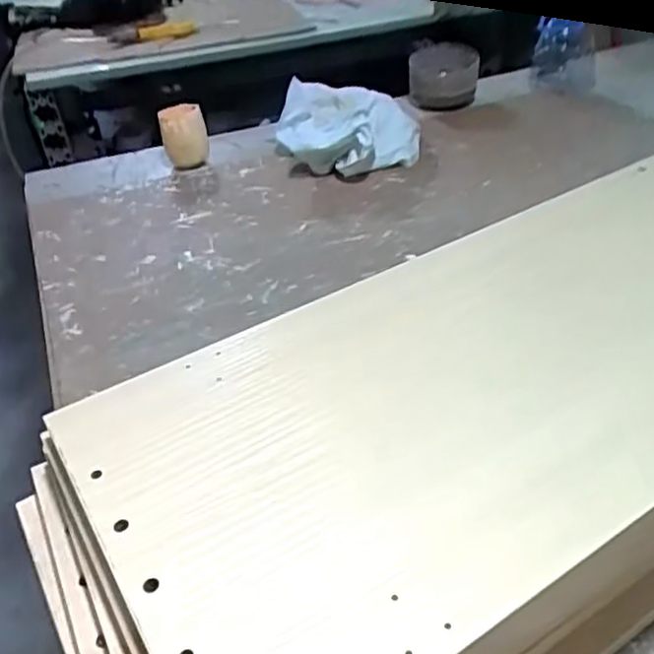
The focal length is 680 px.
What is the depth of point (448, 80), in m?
0.962
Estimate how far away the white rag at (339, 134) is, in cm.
87.9
